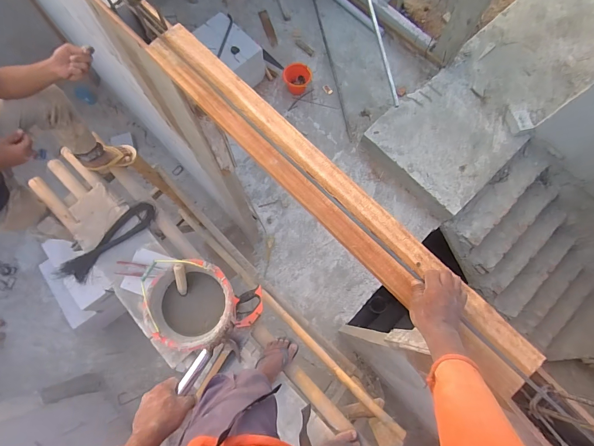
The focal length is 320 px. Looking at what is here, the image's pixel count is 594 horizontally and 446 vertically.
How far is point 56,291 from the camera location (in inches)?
84.38

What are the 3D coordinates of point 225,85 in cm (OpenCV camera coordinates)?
(-16.3, -31.3, 73.2)

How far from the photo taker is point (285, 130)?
70.5cm

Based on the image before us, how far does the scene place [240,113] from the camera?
28.23 inches

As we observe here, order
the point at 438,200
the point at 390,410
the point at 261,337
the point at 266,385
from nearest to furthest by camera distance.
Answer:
the point at 266,385
the point at 261,337
the point at 390,410
the point at 438,200

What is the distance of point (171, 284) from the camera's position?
44.91 inches

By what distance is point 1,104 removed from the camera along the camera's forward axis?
39.20 inches

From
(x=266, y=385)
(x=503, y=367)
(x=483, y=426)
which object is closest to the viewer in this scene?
(x=483, y=426)

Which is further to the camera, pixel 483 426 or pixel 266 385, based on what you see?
pixel 266 385

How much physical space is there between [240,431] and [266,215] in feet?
7.702

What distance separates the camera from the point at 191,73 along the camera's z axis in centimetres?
74.2

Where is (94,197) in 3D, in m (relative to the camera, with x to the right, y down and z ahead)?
(-0.850, -0.107, 1.347)

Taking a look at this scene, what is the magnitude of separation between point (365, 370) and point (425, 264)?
223.0 cm

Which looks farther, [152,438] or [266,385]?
[266,385]

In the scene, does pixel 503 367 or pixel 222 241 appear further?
pixel 222 241

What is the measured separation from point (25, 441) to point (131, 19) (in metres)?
2.110

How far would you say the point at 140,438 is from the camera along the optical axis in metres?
0.466

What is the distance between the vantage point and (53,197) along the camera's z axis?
137.1cm

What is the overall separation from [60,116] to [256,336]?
1.028 metres

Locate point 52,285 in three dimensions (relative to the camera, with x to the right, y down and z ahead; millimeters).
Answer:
(-1664, 423, 2187)

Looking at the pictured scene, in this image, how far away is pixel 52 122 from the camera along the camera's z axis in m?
1.064

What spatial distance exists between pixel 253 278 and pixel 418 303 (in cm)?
135.6

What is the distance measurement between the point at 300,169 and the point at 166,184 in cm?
129.3
